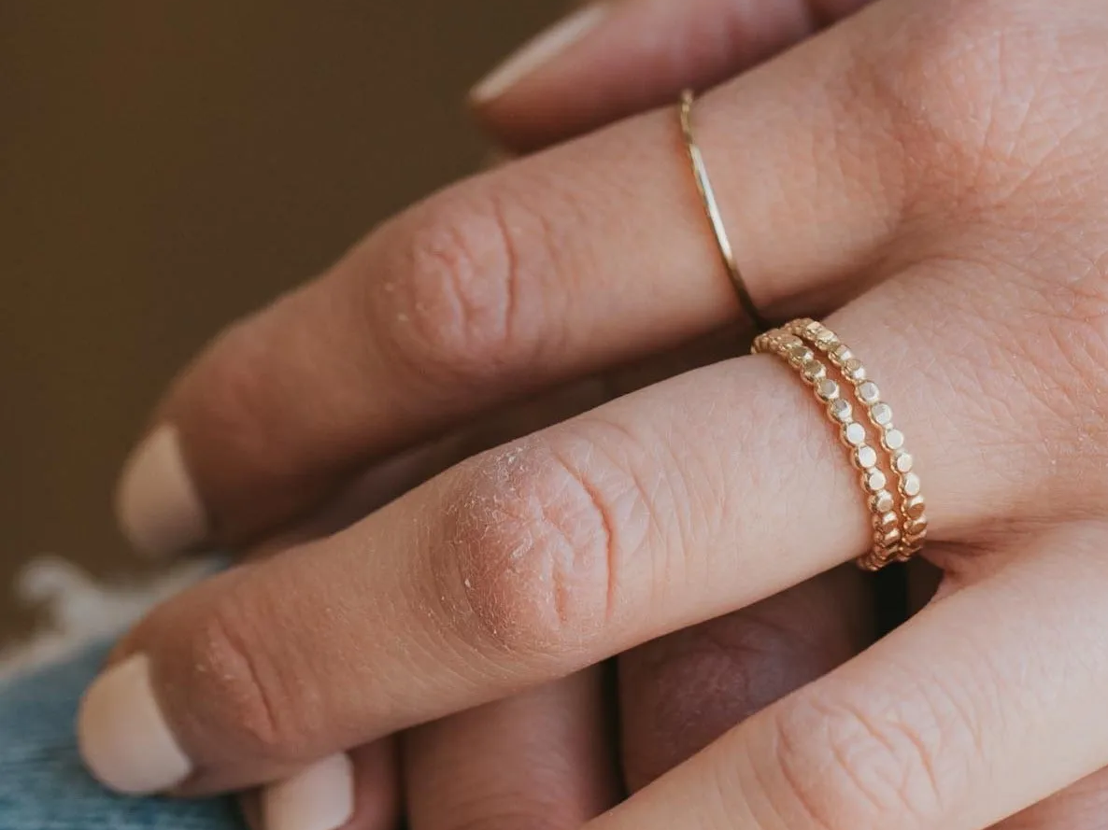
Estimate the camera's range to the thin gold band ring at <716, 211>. 20 cm.
